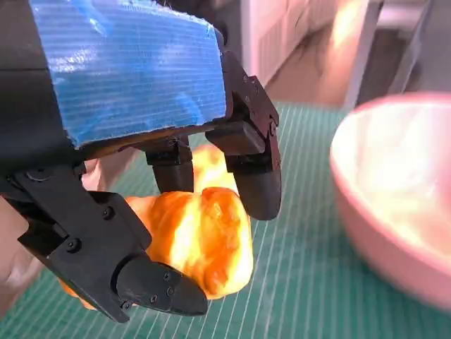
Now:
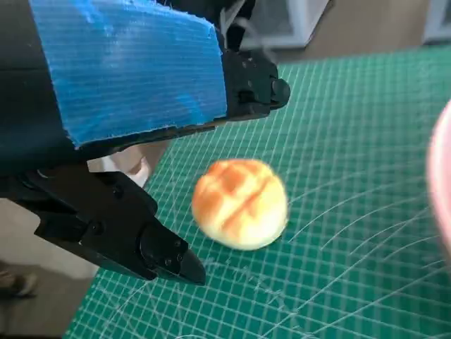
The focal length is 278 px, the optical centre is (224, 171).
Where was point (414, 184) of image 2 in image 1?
[329, 188]
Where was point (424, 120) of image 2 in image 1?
hidden
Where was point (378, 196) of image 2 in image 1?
[306, 193]
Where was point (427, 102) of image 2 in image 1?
hidden
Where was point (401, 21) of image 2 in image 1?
[325, 104]
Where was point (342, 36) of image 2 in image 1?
[281, 104]
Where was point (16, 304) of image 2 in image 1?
out of view
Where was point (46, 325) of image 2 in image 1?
out of view
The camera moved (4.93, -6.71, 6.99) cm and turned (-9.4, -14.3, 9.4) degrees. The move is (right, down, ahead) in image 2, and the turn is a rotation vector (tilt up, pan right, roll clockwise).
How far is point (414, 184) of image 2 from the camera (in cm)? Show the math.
In image 1: (329, 188)
Lens distortion: small
With the camera's turn undone = (329, 188) rotated by (9.4, 14.3, -9.4) degrees = (418, 115)
Parallax in y = 115 − 184 = -69 px
Pixels from centre = 115 − 171 = -56 px
Depth = (focal length × move down − pixels from centre × move ahead) ÷ parallax = (278 × (-6.71) − (-56) × 6.99) ÷ (-69) = (-1865.38 − (-391.44)) ÷ (-69) = -1473.94 ÷ (-69) = 21.4 cm
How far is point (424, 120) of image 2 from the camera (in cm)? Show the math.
In image 1: hidden, so can't triangulate
Depth ≈ 24.1 cm
